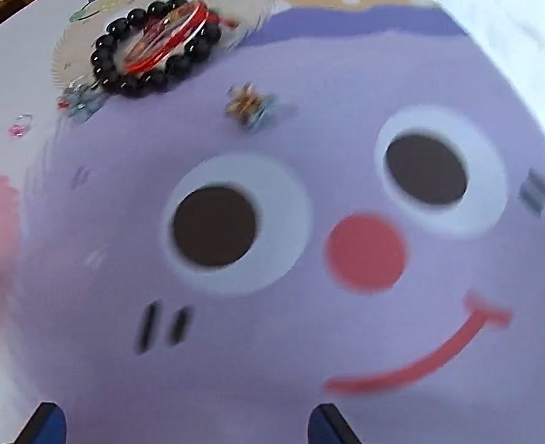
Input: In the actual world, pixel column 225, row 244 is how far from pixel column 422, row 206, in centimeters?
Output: 8.7 centimetres
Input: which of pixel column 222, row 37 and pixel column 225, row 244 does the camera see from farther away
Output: pixel column 222, row 37
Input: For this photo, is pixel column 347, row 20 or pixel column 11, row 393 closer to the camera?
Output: pixel column 11, row 393
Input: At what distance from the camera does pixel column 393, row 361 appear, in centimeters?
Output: 13.2 centimetres
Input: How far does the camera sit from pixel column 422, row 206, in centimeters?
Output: 15.5 centimetres
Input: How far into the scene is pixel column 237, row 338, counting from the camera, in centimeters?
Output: 14.3 centimetres
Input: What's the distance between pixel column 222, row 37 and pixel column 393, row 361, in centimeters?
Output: 19.7 centimetres
